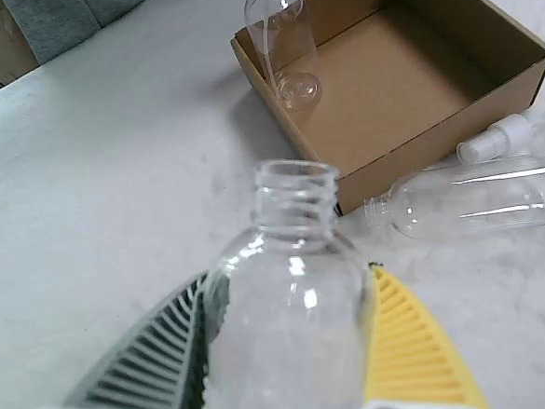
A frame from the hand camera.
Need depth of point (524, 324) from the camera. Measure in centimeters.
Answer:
23.1
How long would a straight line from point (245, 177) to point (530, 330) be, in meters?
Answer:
0.213
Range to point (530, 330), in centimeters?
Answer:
22.8
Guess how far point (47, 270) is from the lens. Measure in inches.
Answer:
14.3
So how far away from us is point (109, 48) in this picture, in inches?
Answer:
18.8
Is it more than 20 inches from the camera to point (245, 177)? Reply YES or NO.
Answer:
NO.
